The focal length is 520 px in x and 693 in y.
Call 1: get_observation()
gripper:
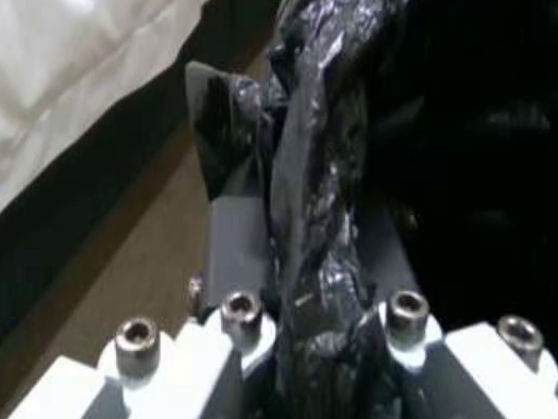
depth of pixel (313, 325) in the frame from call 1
Approximately 93 mm.
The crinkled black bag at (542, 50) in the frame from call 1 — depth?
Depth: 173 mm.
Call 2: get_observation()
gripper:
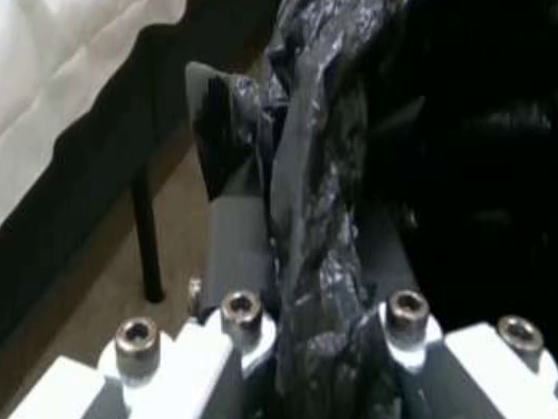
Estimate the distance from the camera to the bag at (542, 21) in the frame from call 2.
That's 167 mm.
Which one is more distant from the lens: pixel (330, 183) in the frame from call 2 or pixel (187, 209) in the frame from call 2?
Probably pixel (187, 209) in the frame from call 2.
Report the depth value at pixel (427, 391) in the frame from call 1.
It's roughly 97 mm from the lens.
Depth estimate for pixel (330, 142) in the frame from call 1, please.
103 mm, roughly.
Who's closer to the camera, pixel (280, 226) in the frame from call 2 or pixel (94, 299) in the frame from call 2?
It's pixel (280, 226) in the frame from call 2.
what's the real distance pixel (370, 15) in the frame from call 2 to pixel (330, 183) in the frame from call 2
Close to 28 mm.
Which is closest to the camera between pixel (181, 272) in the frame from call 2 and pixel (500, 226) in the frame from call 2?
Pixel (500, 226) in the frame from call 2 is the nearer one.
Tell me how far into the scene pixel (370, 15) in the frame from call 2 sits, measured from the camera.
I'd estimate 107 mm.
